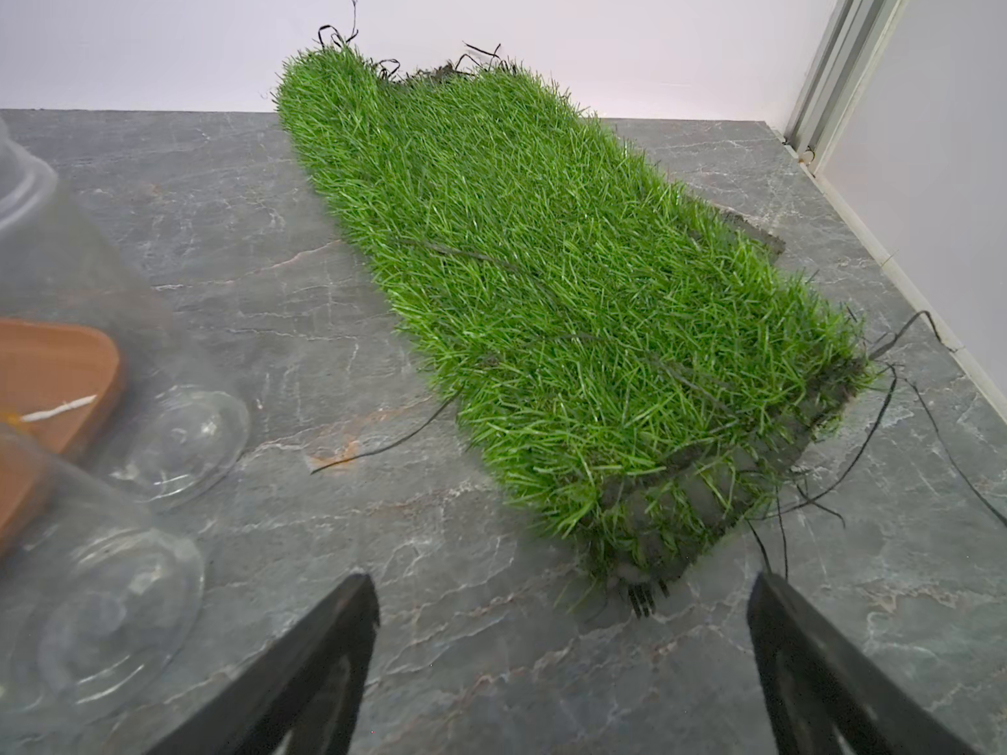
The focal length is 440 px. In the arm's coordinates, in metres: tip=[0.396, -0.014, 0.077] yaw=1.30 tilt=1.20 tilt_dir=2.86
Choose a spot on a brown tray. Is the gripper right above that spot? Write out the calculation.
Brown tray: at (47, 364)
Where the gripper would land: (556, 661)
Error right in the picture ≈ -0.230 m
Error up in the picture ≈ 0.100 m
Picture right, in the arm's axes = (cos(yaw), sin(yaw)) = (cos(1.30), sin(1.30)) = (0.267, 0.964)
Picture up, in the arm's axes = (-sin(yaw), cos(yaw)) = (-0.964, 0.267)
Move = error right · picture right + error up · picture up = -0.230 · (0.267, 0.964) + 0.100 · (-0.964, 0.267) = (-0.158, -0.195) m
New position = tip + move = (0.396, -0.014) + (-0.158, -0.195) = (0.238, -0.209) m
Length of the move = √((-0.158)² + (-0.195)²) = 0.251 m
Lined up (within 0.02 m)? 0.251 ≥ 0.02, so no
